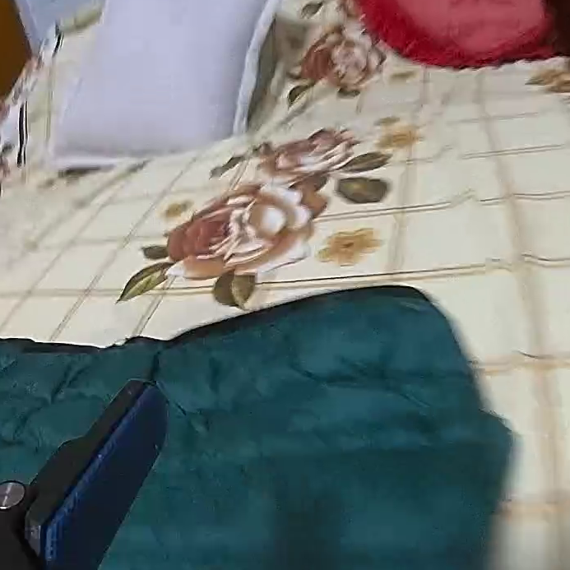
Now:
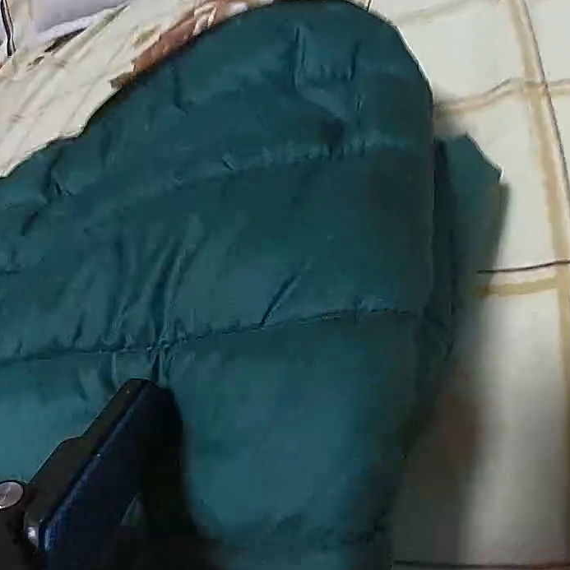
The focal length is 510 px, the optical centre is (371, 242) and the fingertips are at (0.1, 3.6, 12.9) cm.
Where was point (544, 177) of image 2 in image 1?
[544, 434]
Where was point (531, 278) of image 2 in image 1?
[534, 507]
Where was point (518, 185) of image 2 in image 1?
[526, 439]
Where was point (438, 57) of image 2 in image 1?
[464, 317]
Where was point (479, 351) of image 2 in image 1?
[492, 552]
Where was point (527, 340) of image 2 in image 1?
[527, 548]
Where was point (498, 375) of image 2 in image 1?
out of view
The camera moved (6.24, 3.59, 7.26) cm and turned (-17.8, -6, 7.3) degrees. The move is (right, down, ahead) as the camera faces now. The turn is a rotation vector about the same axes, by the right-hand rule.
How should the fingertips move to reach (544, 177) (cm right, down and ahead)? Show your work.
Same point in image 1: (544, 434)
Lens distortion: too large to triangulate
Estimated depth: about 19.3 cm
Right of the camera: about 6.9 cm
Down from the camera: about -2.6 cm
Offset = (right, down, depth) - fingertips = (6.9, -2.6, 19.3) - (0.1, 3.6, 12.9) = (6.8, -6.2, 6.4) cm
Is that point where the fingertips would close? no
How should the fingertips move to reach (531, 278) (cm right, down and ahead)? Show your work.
Same point in image 1: (534, 507)
Lens distortion: too large to triangulate
Estimated depth: about 16.9 cm
Right of the camera: about 5.5 cm
Down from the camera: about 1.3 cm
Offset = (right, down, depth) - fingertips = (5.5, 1.3, 16.9) - (0.1, 3.6, 12.9) = (5.4, -2.3, 4.0) cm
Is that point where the fingertips would close? no
